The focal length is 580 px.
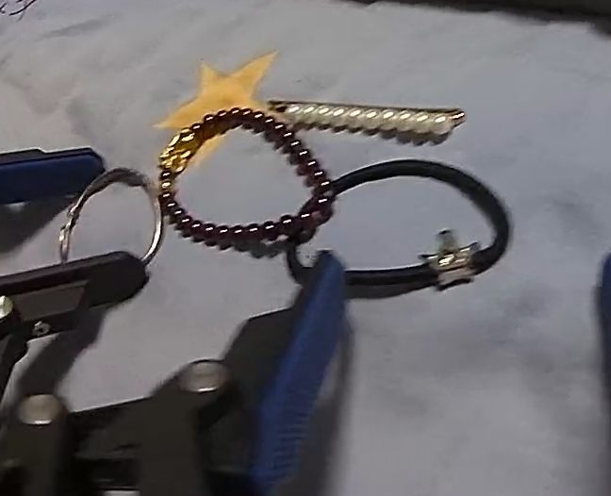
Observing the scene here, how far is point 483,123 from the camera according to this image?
0.501ft

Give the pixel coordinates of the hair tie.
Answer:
[409,226]

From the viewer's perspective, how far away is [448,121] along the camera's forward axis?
155 mm

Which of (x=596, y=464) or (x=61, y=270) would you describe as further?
(x=61, y=270)

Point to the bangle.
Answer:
[110,210]

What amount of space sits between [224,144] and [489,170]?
0.307 ft

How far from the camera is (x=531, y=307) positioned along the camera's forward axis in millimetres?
122

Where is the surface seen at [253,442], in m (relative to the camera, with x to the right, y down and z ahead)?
(-0.009, 0.028, 0.079)

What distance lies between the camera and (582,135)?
136 millimetres

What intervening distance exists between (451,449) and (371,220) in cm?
6.4

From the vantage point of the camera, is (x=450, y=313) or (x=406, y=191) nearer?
(x=450, y=313)

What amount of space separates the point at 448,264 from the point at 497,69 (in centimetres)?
7.0

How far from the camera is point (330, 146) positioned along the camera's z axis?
0.173m

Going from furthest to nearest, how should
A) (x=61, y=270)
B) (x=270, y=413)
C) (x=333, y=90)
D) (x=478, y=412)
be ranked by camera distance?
1. (x=333, y=90)
2. (x=61, y=270)
3. (x=478, y=412)
4. (x=270, y=413)

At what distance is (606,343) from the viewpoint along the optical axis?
0.360 ft

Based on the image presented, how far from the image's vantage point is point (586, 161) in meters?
0.131

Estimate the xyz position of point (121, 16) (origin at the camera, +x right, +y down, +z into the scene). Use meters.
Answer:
(-0.098, -0.108, 0.266)

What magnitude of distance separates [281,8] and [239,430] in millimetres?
187

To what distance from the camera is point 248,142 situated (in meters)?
0.192
